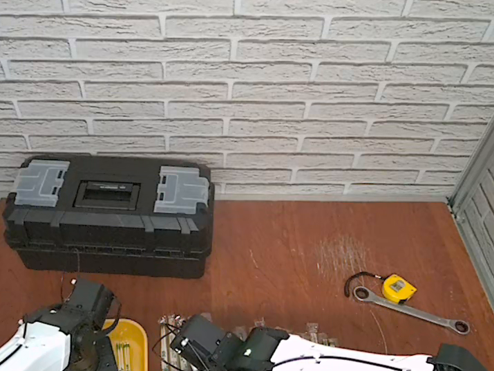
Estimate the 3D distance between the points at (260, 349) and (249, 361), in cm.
2.2
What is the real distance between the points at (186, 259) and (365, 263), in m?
0.414
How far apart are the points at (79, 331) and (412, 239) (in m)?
0.837
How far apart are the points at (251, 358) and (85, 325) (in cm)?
22.6
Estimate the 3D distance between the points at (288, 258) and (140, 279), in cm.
33.4
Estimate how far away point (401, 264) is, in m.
1.109
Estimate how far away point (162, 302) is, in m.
1.049
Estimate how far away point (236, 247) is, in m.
1.140
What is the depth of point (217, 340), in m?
0.672
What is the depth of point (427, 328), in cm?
101.2
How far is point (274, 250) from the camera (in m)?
1.139
